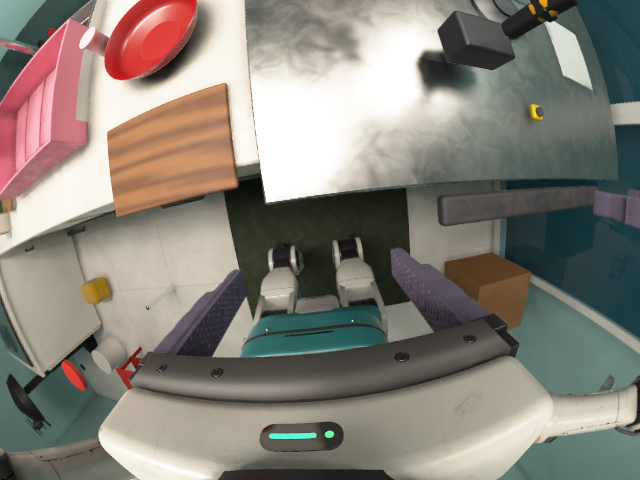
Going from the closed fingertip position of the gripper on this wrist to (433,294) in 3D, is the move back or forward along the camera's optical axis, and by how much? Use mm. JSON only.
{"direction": "back", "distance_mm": 87}

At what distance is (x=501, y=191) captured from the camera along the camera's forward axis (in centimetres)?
40.3

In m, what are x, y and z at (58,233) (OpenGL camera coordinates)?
(-2.198, 0.055, -1.197)

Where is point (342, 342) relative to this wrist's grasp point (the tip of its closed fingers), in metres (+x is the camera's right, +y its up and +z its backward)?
(0.037, -0.131, -0.149)

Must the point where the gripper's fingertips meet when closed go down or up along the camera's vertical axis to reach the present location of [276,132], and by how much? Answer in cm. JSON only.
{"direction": "up", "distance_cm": 21.5}

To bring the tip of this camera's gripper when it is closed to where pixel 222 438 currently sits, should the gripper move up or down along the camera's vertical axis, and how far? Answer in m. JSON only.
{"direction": "down", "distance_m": 0.019}

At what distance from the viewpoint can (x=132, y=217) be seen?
1356 mm

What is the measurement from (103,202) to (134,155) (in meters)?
0.170

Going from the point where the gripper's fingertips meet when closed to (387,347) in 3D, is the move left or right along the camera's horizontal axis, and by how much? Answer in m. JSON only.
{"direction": "right", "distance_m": 0.024}

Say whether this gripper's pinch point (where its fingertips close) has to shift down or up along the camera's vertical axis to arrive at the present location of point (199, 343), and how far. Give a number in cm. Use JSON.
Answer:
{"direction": "down", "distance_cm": 2.8}

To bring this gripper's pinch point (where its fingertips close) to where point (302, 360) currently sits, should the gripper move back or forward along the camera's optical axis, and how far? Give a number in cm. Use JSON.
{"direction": "back", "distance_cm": 13.6}

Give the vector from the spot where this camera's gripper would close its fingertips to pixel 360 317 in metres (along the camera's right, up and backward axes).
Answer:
(0.076, -0.113, -0.219)

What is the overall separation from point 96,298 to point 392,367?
2.196 meters

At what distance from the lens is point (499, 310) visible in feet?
3.551

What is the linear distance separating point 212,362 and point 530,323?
1.877m

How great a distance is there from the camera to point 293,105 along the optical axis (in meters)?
0.381

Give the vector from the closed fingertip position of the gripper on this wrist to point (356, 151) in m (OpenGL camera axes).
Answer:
(0.066, 0.182, -0.195)

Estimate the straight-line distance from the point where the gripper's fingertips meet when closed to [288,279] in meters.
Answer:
0.610

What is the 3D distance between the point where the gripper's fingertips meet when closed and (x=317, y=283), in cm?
127.0

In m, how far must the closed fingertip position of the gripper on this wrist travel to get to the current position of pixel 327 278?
1.259
